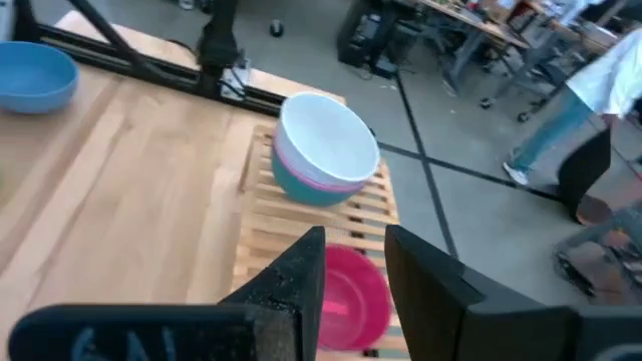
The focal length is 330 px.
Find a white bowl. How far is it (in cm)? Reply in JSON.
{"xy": [324, 139], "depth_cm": 49.6}
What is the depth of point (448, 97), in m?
3.478
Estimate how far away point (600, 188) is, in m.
3.439
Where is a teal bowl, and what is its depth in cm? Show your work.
Location: (302, 194)
Edge pixels: (271, 167), (340, 202)
Span in pixels = sqrt((340 - 271)**2 + (202 - 167)**2) = 77 px
True span ~ 10.4 cm
Distance = focal length * true span / span in pixels = 330 * 10.4 / 77 = 44.6 cm
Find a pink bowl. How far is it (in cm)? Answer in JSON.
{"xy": [357, 304], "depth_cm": 40.0}
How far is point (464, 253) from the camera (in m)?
2.070
